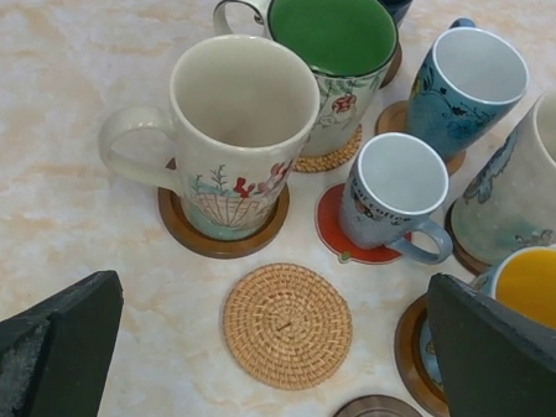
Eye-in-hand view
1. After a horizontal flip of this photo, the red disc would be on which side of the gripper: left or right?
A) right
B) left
B
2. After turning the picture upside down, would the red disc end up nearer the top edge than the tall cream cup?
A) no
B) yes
B
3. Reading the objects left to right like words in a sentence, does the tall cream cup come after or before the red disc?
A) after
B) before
B
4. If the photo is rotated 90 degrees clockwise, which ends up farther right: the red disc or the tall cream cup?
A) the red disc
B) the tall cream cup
B
